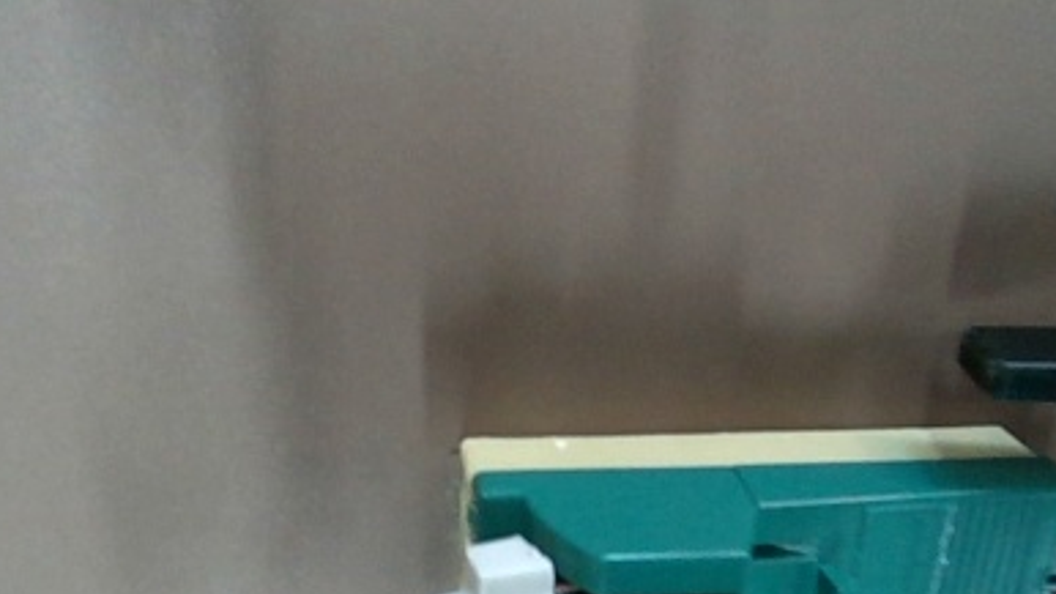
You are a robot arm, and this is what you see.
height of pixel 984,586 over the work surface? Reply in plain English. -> Pixel 984,586 is 2.9 cm above the work surface.
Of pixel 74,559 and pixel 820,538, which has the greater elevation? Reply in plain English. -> Of pixel 74,559 and pixel 820,538, pixel 820,538 is higher.
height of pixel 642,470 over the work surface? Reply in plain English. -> Relative to the work surface, the height of pixel 642,470 is 1.8 cm.
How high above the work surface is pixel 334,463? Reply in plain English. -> Measured up from the work surface, pixel 334,463 is at 0.0 cm.
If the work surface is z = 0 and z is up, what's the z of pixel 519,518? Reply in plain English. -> Measured up from the work surface, pixel 519,518 is at 2.6 cm.
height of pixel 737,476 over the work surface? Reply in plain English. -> Relative to the work surface, the height of pixel 737,476 is 2.1 cm.
